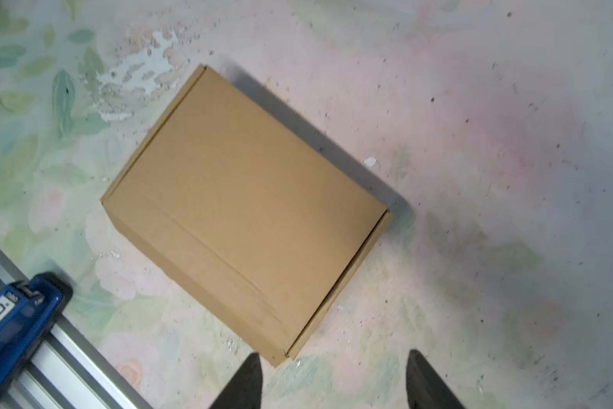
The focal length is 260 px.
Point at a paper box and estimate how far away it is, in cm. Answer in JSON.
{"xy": [242, 209], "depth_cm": 21.7}
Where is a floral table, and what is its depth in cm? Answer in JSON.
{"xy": [516, 133], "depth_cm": 26.9}
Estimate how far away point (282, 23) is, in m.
0.275
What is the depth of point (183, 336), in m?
0.253
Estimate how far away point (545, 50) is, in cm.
27.6
